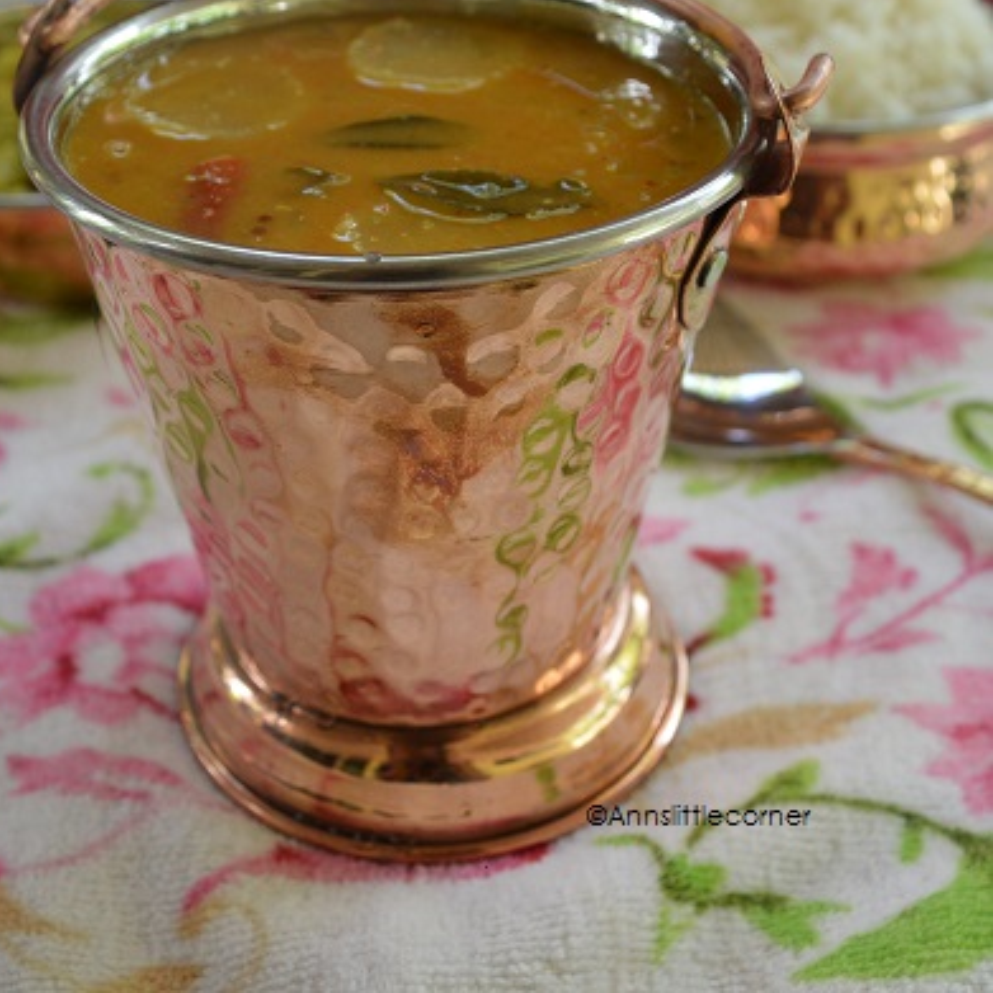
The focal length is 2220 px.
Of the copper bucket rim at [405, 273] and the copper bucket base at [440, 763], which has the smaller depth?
copper bucket rim
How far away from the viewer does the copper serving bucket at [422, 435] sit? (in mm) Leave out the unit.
310
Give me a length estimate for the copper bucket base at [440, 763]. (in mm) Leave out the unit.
76
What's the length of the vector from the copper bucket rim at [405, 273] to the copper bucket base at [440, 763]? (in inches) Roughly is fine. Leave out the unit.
4
